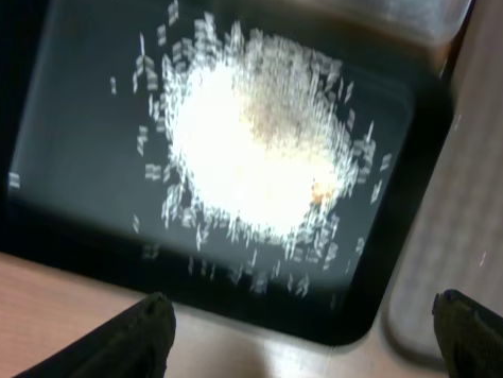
1. Give me the side offset to the black tray @ column 45, row 38, measured from the fingertips.
16.5 cm to the left.
2. How far should the fingers shift up or down, in the wrist frame, to be in line with the black tray @ column 45, row 38?
6.2 cm up.
3. how far ahead of the gripper tips is the black tray @ column 45, row 38 along its axis
16.9 cm.
